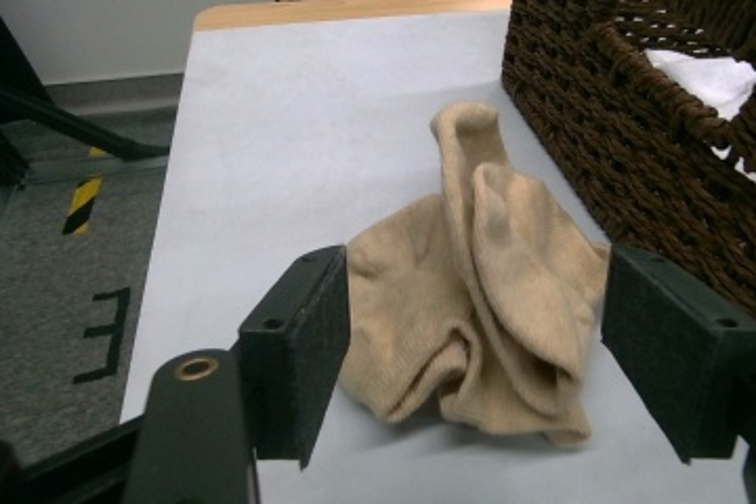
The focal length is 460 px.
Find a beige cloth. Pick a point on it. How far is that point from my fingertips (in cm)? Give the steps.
Where the fingertips would meet: pixel (469, 282), depth ≈ 11.4 cm
Beige cloth: pixel (477, 269), depth ≈ 13.6 cm
Ahead = object depth - fingertip depth = 13.6 - 11.4 = 2.2 cm
Right of the fingertips ≈ 0.4 cm
Down from the fingertips ≈ -0.2 cm
Distance = sqrt(ahead^2 + right^2 + down^2) = sqrt(2.2^2 + 0.4^2 + (-0.2)^2) = 2.2 cm
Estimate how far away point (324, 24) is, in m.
0.352
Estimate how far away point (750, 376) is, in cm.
6.9
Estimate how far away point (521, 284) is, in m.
0.140
